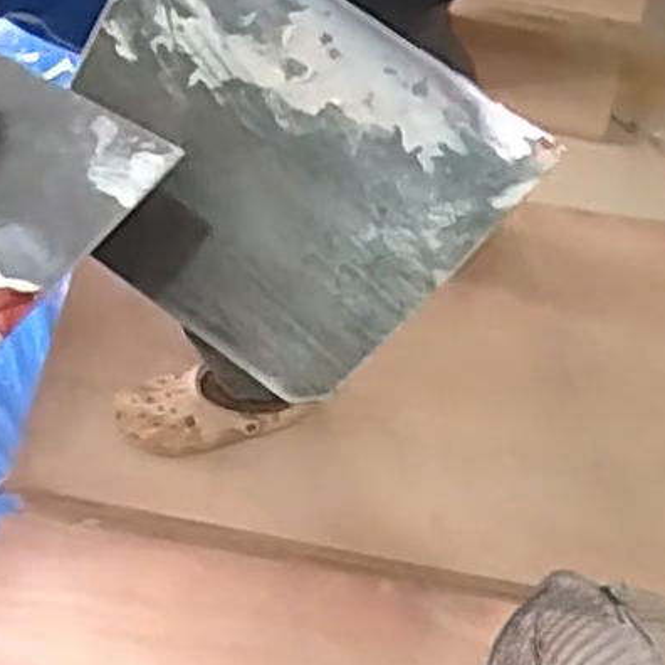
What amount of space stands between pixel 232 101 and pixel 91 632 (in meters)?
1.270

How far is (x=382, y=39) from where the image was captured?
0.971ft

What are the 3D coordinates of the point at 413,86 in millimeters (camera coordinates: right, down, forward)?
(22, -66, 293)

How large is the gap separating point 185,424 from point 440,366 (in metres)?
0.386

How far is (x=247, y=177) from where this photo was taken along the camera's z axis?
0.300 metres

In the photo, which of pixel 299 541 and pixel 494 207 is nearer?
pixel 494 207

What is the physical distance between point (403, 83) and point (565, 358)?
1.327 m

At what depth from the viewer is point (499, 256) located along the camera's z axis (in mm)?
1664

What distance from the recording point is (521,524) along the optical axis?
1462 mm

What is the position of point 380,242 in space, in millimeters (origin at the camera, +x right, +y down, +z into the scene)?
(13, -24, 290)

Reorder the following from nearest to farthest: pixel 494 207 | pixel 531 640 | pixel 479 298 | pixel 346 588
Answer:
pixel 494 207 < pixel 531 640 < pixel 346 588 < pixel 479 298

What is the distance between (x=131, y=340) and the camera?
157.0cm

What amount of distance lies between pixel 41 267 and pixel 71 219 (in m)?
0.015

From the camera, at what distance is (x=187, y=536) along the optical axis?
4.912 feet

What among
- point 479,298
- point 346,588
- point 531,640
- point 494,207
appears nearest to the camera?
point 494,207

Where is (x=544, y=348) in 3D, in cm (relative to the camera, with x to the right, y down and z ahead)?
(31.0, 2.4, 158.9)

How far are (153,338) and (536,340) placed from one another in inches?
22.12

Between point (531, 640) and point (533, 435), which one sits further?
point (533, 435)

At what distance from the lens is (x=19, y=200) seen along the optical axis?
27.3cm

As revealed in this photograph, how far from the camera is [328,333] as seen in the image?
293 mm

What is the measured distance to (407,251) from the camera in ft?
0.951

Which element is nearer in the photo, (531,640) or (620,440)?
(531,640)

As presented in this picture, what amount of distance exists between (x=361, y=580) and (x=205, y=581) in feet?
0.714
